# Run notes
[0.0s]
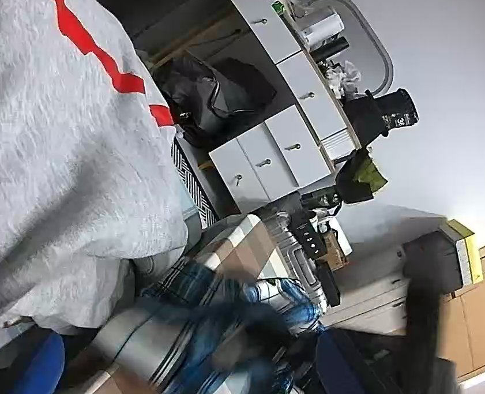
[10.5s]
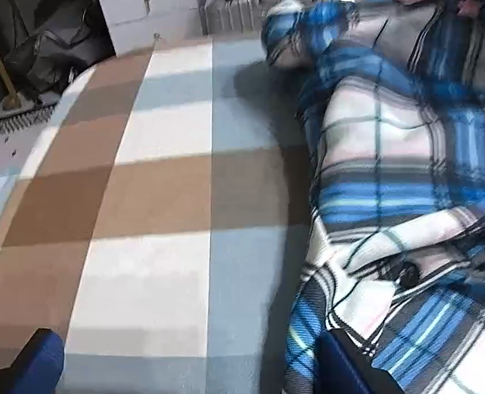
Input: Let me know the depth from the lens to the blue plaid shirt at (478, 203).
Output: Roughly 0.12 meters.
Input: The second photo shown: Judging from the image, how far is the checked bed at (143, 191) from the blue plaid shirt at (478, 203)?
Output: It's about 0.16 meters.
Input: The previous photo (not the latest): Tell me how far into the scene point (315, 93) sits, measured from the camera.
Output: The depth is 1.39 meters.
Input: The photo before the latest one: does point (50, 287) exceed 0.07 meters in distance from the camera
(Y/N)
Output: Y
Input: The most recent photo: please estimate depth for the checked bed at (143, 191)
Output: The depth is 0.19 meters.
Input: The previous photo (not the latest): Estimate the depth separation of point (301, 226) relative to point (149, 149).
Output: About 1.08 meters further away.
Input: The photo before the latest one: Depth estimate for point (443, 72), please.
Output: 1.59 meters from the camera.
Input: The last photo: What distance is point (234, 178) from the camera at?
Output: Roughly 0.19 meters from the viewpoint.
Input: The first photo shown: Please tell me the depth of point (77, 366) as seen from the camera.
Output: 0.22 meters, roughly.
